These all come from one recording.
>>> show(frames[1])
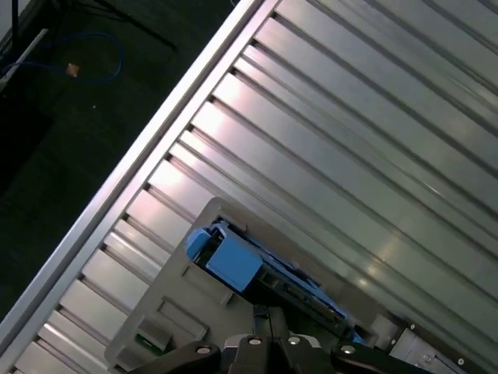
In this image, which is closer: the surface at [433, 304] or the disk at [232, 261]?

The disk at [232, 261]

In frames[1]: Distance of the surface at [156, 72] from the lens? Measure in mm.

1155 millimeters

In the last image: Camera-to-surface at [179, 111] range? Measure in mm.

346 millimeters

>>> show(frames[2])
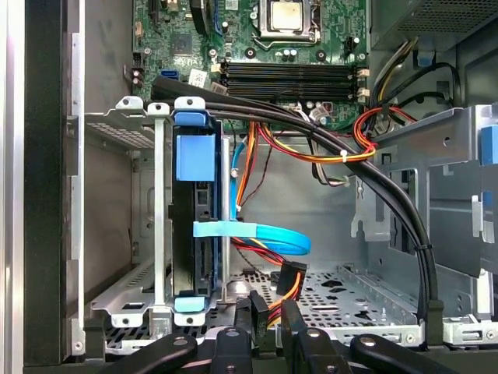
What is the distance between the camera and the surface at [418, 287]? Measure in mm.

238 millimeters

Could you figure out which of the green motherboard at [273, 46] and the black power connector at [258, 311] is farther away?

The green motherboard

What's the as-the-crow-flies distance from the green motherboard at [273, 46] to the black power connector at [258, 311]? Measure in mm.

270 millimeters

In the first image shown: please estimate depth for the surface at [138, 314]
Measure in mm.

319 millimeters

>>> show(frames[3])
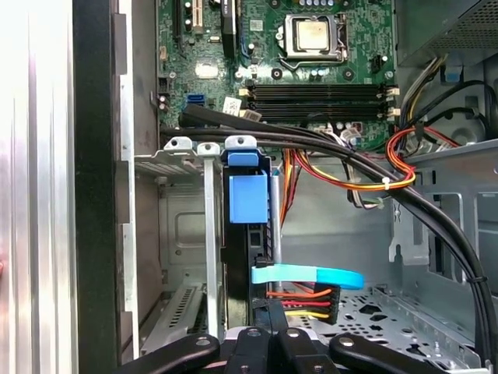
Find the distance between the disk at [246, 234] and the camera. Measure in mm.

174 millimeters

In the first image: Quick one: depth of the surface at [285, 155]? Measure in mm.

339 millimeters

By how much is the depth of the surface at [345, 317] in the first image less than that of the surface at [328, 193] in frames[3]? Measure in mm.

136 millimeters

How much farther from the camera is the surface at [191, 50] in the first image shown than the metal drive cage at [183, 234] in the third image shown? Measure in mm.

839 millimeters

